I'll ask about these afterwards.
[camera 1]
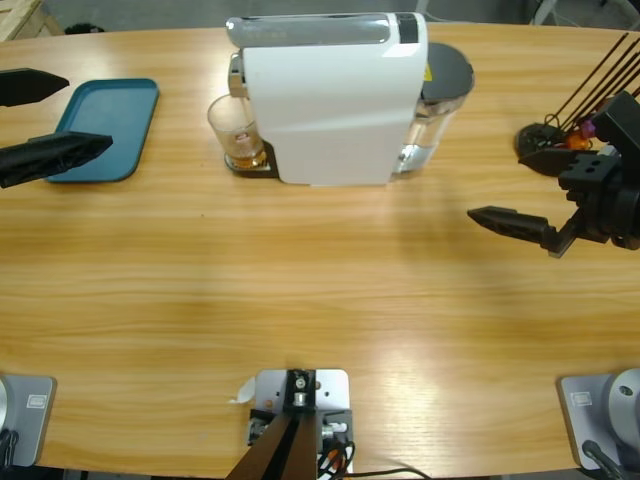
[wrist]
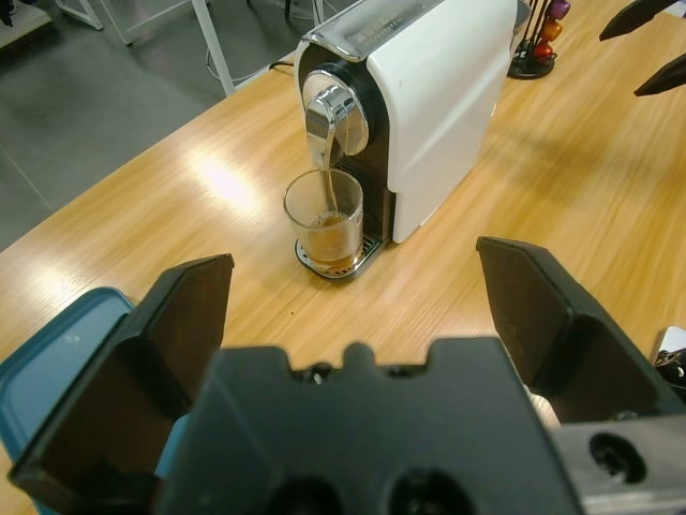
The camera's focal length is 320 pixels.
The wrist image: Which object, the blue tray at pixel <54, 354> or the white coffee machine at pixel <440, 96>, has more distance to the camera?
blue tray

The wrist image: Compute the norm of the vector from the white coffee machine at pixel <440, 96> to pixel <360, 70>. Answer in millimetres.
75

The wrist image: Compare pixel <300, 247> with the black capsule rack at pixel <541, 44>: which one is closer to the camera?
pixel <300, 247>

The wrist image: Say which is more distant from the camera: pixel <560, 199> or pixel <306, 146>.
pixel <306, 146>

